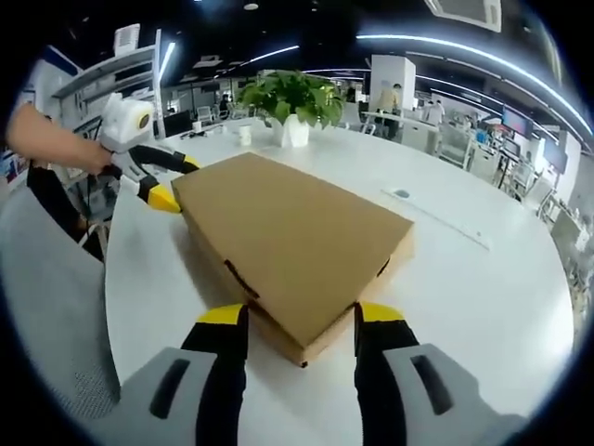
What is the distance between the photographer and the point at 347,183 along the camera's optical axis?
1.460 ft

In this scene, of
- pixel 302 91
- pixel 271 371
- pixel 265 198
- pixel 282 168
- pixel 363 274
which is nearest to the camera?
pixel 363 274

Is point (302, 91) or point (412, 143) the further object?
point (412, 143)

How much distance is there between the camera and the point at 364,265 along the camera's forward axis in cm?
12.3

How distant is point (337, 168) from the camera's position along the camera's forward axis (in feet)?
1.718

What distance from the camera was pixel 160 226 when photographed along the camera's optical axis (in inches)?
12.21

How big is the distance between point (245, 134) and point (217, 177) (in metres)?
0.557

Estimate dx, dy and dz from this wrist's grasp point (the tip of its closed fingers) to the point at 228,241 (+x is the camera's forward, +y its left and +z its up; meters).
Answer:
(0.016, 0.064, 0.039)

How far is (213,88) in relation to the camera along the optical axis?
505.7cm

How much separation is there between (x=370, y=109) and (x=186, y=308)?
5.805 metres

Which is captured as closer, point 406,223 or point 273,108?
point 406,223

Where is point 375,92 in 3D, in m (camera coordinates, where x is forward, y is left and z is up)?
(4.247, -2.146, 3.516)

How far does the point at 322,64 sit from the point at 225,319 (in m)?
6.831

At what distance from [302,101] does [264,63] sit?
6.575 meters

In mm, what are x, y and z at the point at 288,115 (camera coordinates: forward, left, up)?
(530, 28, 314)

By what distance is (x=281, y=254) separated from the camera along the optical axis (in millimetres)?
133

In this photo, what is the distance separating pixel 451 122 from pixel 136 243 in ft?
22.801

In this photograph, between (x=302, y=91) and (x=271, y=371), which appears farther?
(x=302, y=91)

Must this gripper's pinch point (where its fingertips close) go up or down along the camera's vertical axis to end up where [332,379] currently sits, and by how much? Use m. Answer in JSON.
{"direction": "down", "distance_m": 0.088}

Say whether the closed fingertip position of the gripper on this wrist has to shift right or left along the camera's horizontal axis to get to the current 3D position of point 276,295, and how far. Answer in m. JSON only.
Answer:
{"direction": "left", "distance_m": 0.024}

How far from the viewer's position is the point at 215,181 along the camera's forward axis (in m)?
0.233

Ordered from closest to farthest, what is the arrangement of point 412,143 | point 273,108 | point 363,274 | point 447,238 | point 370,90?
point 363,274
point 447,238
point 273,108
point 412,143
point 370,90

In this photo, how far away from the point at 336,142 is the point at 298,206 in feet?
2.275

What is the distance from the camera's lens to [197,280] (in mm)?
221

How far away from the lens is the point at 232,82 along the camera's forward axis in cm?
517.0

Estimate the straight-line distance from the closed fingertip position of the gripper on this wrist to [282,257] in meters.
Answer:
0.037

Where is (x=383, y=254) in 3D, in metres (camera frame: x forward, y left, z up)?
(0.130, -0.062, -0.025)
